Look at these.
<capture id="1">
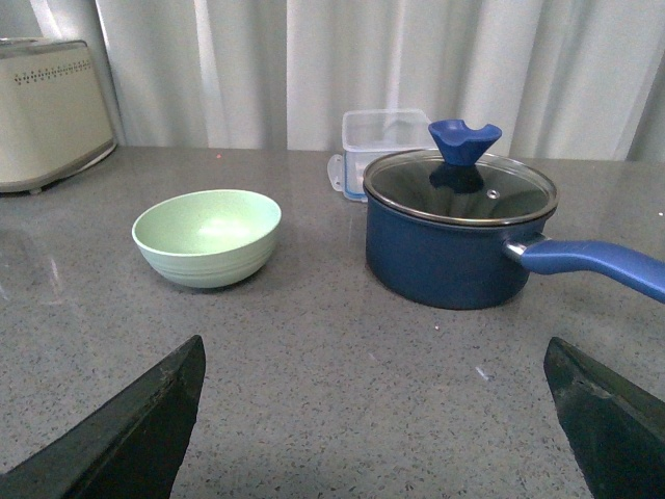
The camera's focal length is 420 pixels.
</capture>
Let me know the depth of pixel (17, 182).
0.552 m
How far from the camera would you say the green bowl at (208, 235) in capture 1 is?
0.432 m
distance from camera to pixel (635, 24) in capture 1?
0.604 m
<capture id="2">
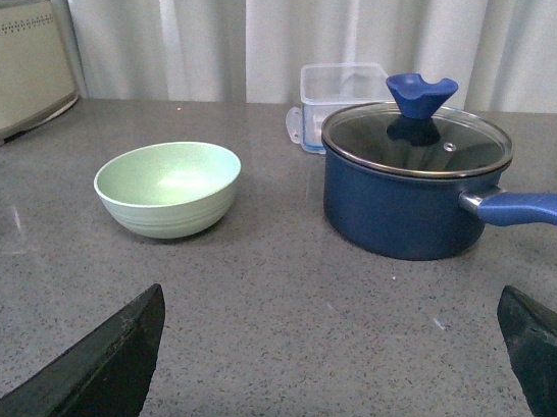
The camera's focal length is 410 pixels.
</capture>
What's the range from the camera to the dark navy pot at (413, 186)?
0.308 m
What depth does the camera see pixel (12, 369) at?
0.266 m
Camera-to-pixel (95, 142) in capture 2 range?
0.598 m
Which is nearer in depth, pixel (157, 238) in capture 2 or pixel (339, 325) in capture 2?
pixel (339, 325) in capture 2
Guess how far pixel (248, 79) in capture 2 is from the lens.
0.726 m
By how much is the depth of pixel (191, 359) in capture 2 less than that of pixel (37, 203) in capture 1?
0.287 m
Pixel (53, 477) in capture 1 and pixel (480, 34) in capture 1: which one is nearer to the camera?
pixel (53, 477) in capture 1
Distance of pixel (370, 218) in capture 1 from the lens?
0.378 m
